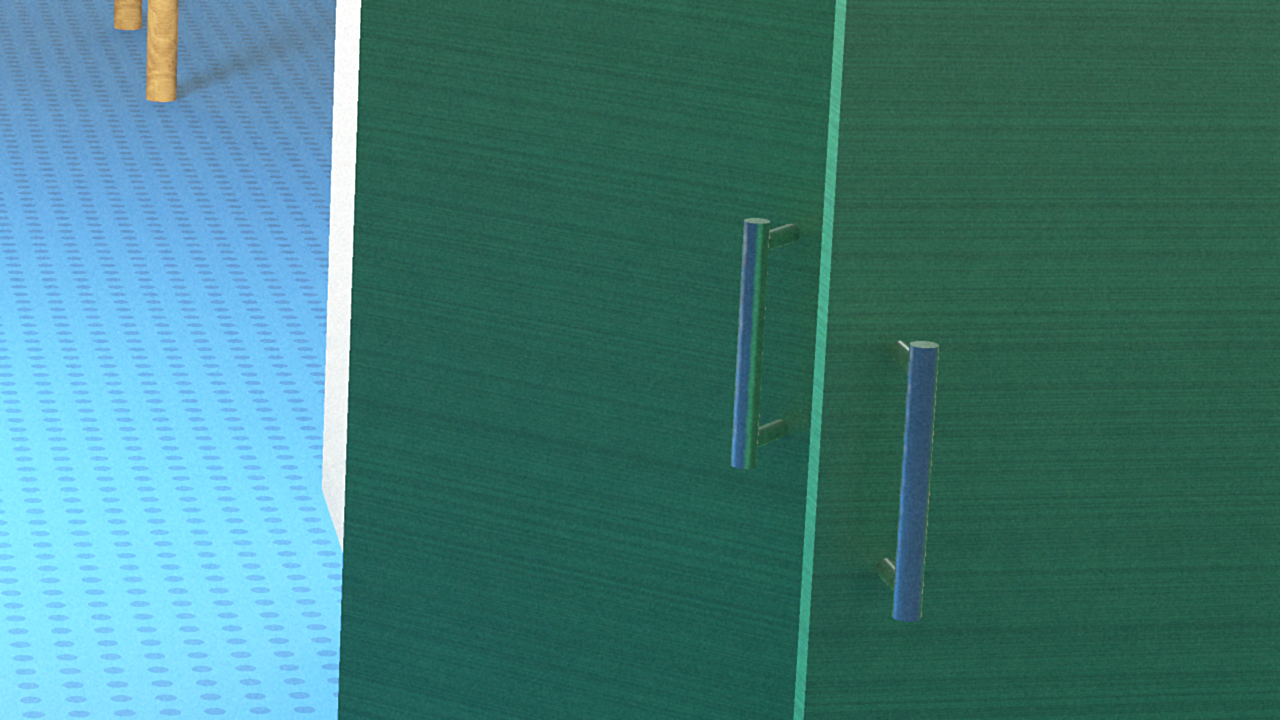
(1) between point column 214, row 391 and point column 140, row 586 which is further from camera
Answer in a sentence.
Solution: The more distant is point column 214, row 391.
(2) I'd like to know the distance between point column 729, row 450 and point column 740, row 439. Tell me briefly.
Solution: roughly 0.05 meters
(3) Point column 214, row 391 and point column 140, row 586: distance? Tell me briefly.
Solution: Estimated: 0.45 meters.
(4) Please give distance of point column 119, row 289 from point column 334, row 411. Tell me briefly.
Solution: About 0.62 meters, straight-line.
(5) Is point column 324, row 716 or is point column 334, row 411 the farther one from the camera? Tell me briefly.
Solution: Looks like point column 334, row 411.
(6) What's the camera depth reading for point column 119, row 289? Answer in a sentence.
Solution: That's 3.21 meters.
(7) Tell me the distance from the camera to point column 729, row 450. Answer in a sentence.
Solution: It's roughly 1.84 meters from the lens.
